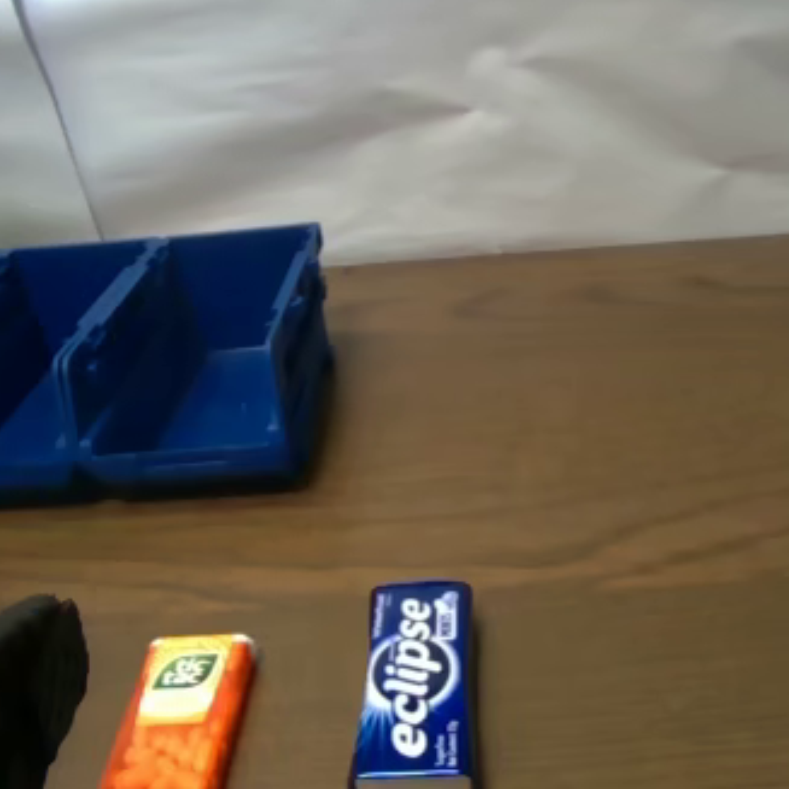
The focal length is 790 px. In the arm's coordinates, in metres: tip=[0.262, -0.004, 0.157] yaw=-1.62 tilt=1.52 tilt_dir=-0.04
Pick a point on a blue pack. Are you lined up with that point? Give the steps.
Blue pack: at (418, 703)
Spot straight below the gripper: below the image
Offset right in the image ≈ -0.029 m
Offset up in the image ≈ 0.094 m
Image right, in the arm's axes = (cos(yaw), sin(yaw)) = (cos(-1.62), sin(-1.62)) = (-0.049, -0.999)
Image up, in the arm's axes = (-sin(yaw), cos(yaw)) = (0.999, -0.049)
Move = offset right * image right + offset up * image up = -0.029 * (-0.049, -0.999) + 0.094 * (0.999, -0.049) = (0.095, 0.024) m
Target = tip + move = (0.262, -0.004) + (0.095, 0.024) = (0.357, 0.020) m
Distance to move = sqrt(0.095^2 + 0.024^2) = 0.098 m
Lined up (within 0.02 m)? 0.098 >= 0.02, so no
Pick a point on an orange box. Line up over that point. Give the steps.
Orange box: at (177, 739)
Spot straight below the gripper: below the image
Offset right in the image ≈ -0.107 m
Offset up in the image ≈ 0.085 m
Image right, in the arm's axes = (cos(yaw), sin(yaw)) = (cos(-1.62), sin(-1.62)) = (-0.049, -0.999)
Image up, in the arm's axes = (-sin(yaw), cos(yaw)) = (0.999, -0.049)
Move = offset right * image right + offset up * image up = -0.107 * (-0.049, -0.999) + 0.085 * (0.999, -0.049) = (0.090, 0.103) m
Target = tip + move = (0.262, -0.004) + (0.090, 0.103) = (0.352, 0.099) m
Distance to move = sqrt(0.090^2 + 0.103^2) = 0.137 m
Already lined up (within 0.02 m)? 0.137 >= 0.02, so no
